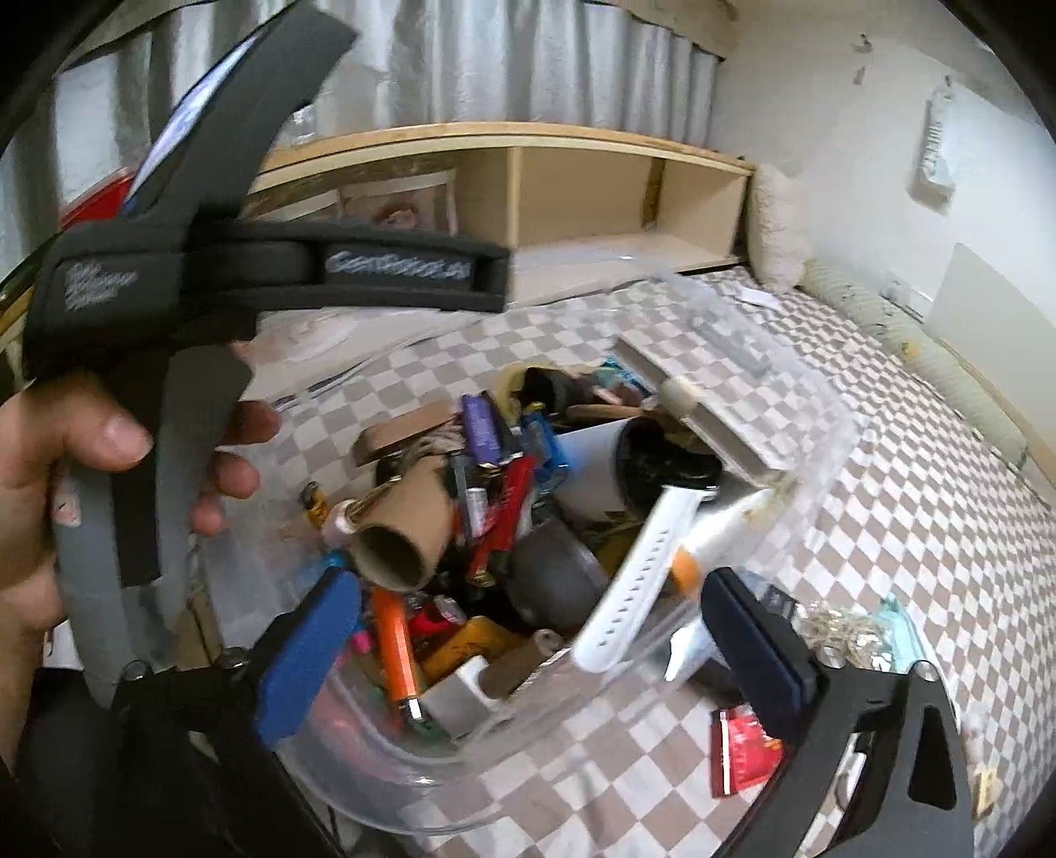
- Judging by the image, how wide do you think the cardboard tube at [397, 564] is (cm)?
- about 4.0 cm
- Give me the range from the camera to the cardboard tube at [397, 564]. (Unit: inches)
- about 7.6 in
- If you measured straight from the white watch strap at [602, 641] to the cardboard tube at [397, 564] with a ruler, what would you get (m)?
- about 0.106 m
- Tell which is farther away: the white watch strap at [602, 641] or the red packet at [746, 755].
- the red packet
